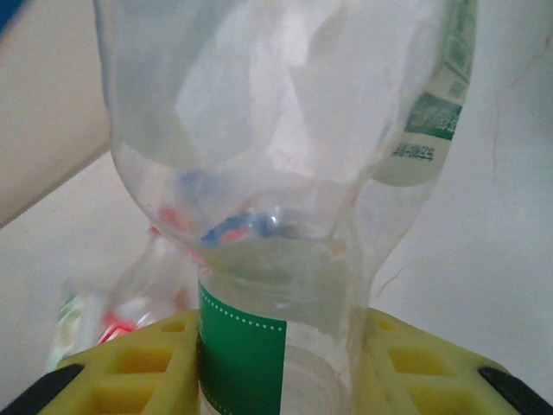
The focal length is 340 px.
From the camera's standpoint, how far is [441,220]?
19.8 cm

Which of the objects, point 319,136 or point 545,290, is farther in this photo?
point 319,136

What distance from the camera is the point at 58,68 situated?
311 mm

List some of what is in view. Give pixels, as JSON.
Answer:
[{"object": "clear plastic bottle", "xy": [276, 174]}]

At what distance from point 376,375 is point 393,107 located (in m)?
0.20

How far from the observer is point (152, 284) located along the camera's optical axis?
25.4 cm

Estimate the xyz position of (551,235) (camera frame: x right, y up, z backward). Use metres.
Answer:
(0.140, -0.014, -0.170)

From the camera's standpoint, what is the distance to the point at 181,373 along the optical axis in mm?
62

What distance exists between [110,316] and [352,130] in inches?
8.66

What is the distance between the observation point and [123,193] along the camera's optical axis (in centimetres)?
37.2

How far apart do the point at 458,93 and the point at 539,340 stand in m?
0.14

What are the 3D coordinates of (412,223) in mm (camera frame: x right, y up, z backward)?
(84, -10, -207)

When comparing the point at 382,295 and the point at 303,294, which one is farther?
the point at 382,295

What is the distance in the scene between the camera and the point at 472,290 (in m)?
0.18

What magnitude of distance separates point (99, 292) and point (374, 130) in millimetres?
251

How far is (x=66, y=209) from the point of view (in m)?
0.43

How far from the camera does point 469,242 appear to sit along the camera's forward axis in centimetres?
18.8
